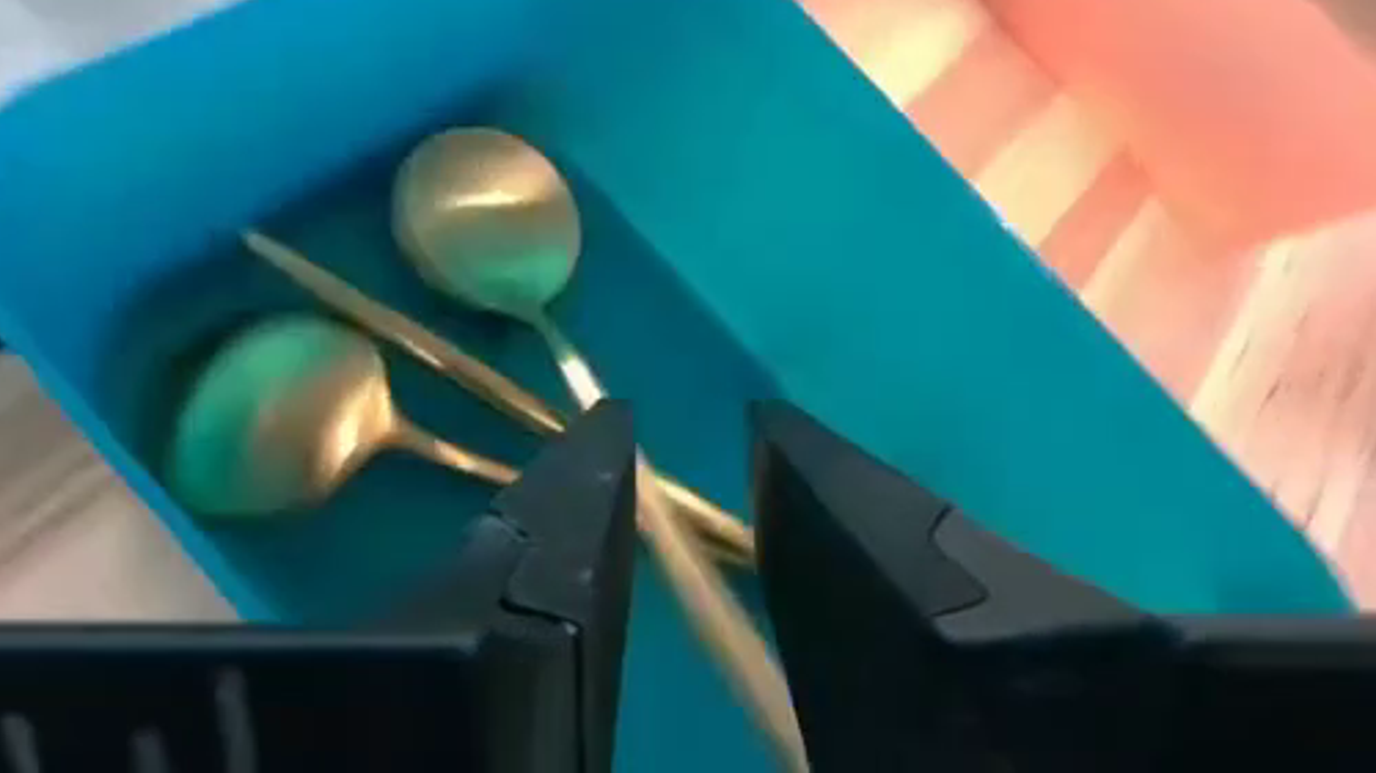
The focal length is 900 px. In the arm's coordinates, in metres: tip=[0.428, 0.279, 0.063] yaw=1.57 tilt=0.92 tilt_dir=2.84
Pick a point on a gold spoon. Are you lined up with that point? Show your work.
Gold spoon: pixel (290, 416)
Spot straight below the gripper: (537, 559)
Gap right in the picture ~ -0.048 m
Gap up in the picture ~ 0.016 m
Picture right, in the arm's axes = (cos(yaw), sin(yaw)) = (cos(1.57), sin(1.57)) = (0.001, 1.000)
Picture up, in the arm's axes = (-sin(yaw), cos(yaw)) = (-1.000, 0.001)
Move = gap right * picture right + gap up * picture up = -0.048 * (0.001, 1.000) + 0.016 * (-1.000, 0.001) = (-0.016, -0.048) m
Goal = tip + move = (0.428, 0.279) + (-0.016, -0.048) = (0.412, 0.231) m
Distance to move = sqrt((-0.016)**2 + (-0.048)**2) = 0.051 m
Lined up (within 0.02 m)? 0.051 >= 0.02, so no
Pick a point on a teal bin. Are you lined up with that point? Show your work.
Teal bin: pixel (810, 276)
Spot straight below the gripper: (537, 559)
Gap right in the picture ~ 0.050 m
Gap up in the picture ~ 0.058 m
Picture right, in the arm's axes = (cos(yaw), sin(yaw)) = (cos(1.57), sin(1.57)) = (0.001, 1.000)
Picture up, in the arm's axes = (-sin(yaw), cos(yaw)) = (-1.000, 0.001)
Move = gap right * picture right + gap up * picture up = 0.050 * (0.001, 1.000) + 0.058 * (-1.000, 0.001) = (-0.058, 0.050) m
Goal = tip + move = (0.428, 0.279) + (-0.058, 0.050) = (0.370, 0.329) m
Distance to move = sqrt((-0.058)**2 + 0.050**2) = 0.077 m
Lined up (within 0.02 m)? 0.077 >= 0.02, so no
